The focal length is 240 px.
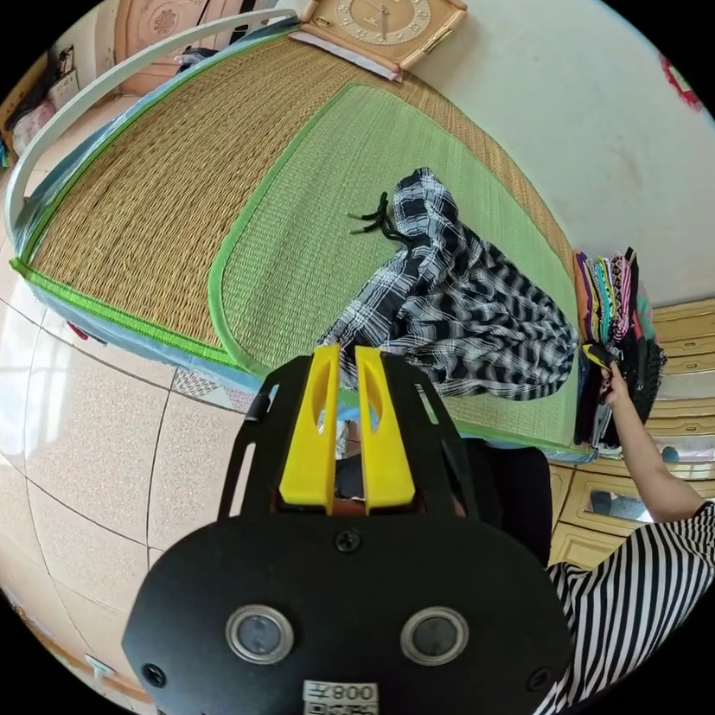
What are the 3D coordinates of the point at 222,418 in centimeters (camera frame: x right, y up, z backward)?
(-45.0, -20.6, -72.4)

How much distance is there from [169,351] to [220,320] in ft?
0.233

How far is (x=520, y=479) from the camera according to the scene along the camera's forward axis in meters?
0.422

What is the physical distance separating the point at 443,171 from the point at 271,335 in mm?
489

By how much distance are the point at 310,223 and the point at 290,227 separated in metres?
0.028

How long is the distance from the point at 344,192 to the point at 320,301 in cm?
17.3

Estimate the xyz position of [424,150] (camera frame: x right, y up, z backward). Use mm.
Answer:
(148, 440, -395)

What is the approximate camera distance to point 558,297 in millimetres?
648

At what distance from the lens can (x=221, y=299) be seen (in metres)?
0.219

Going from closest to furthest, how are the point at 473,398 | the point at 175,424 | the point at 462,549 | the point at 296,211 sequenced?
the point at 462,549 < the point at 296,211 < the point at 473,398 < the point at 175,424

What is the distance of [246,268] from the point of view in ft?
0.761

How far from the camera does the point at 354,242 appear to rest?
0.979ft

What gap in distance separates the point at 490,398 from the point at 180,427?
2.876ft

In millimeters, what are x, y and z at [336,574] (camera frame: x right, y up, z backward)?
(-4, -47, -40)

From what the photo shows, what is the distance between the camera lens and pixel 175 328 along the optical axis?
197 mm

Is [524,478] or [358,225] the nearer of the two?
[358,225]

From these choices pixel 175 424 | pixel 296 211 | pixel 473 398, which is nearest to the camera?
pixel 296 211

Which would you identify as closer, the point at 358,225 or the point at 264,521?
the point at 264,521

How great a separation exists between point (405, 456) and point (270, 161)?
0.369 m

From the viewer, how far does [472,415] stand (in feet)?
1.213

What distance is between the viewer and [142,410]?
59.7 cm

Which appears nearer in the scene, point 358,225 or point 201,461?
point 358,225

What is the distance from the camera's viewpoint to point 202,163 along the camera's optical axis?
8.26 inches
